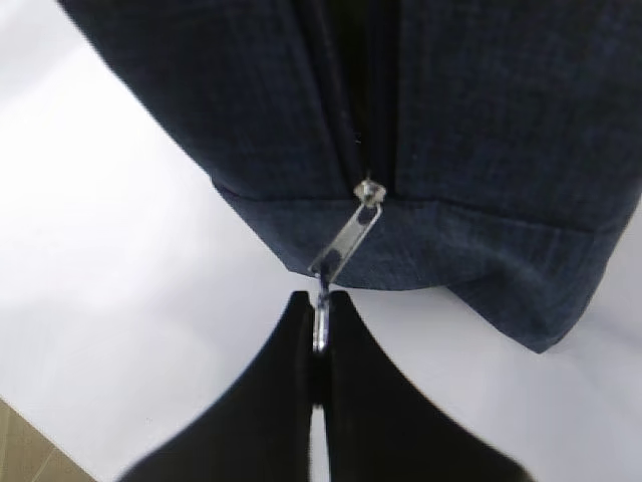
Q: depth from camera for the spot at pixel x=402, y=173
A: Approximately 4.1 in.
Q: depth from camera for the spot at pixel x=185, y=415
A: Approximately 8.0 in.
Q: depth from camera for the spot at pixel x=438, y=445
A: Approximately 2.4 in.
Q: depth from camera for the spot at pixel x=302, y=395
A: Approximately 3.0 in.
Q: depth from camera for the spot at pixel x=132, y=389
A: Approximately 8.6 in.
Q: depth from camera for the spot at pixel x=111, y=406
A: Approximately 8.6 in.
